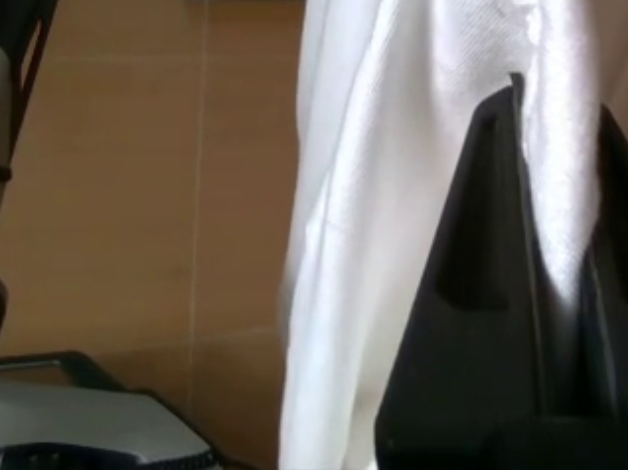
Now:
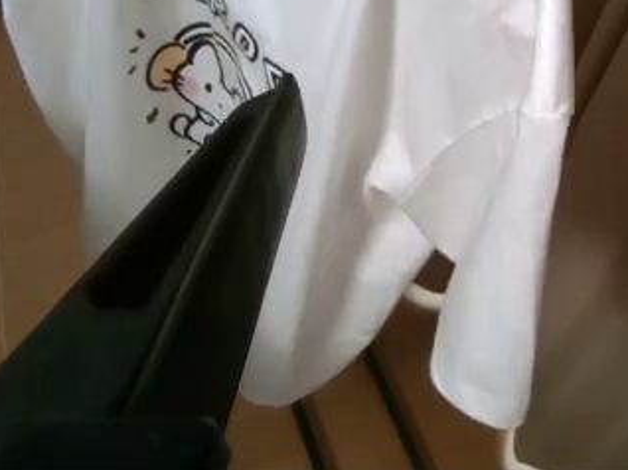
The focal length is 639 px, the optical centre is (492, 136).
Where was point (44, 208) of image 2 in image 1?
[237, 189]
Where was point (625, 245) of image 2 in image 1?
out of view
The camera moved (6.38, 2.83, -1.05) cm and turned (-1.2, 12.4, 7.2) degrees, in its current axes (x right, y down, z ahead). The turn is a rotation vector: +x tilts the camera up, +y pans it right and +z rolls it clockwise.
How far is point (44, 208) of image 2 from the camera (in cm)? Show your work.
Same point in image 1: (237, 189)
Lens distortion: too large to triangulate
Depth by eye ≈ 115.6 cm
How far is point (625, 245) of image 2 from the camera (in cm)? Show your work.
Same point in image 1: out of view, so can't triangulate
Depth by eye ≈ 86.9 cm
